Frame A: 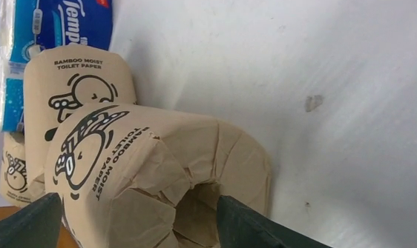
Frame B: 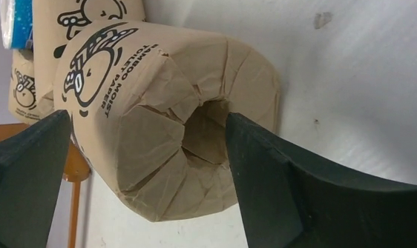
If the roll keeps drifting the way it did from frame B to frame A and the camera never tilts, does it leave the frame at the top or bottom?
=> bottom
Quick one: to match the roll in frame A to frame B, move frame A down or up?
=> up
